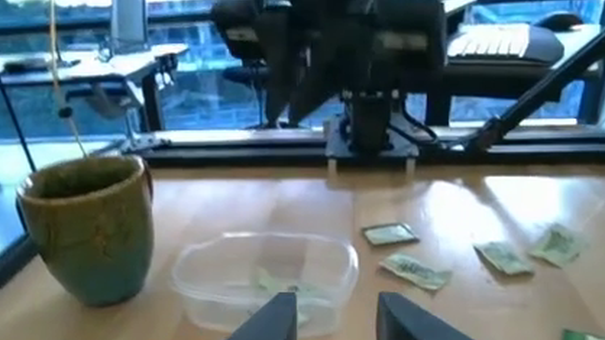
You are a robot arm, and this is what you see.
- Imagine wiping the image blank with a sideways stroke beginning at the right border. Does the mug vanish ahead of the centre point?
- no
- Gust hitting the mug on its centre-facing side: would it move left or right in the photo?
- left
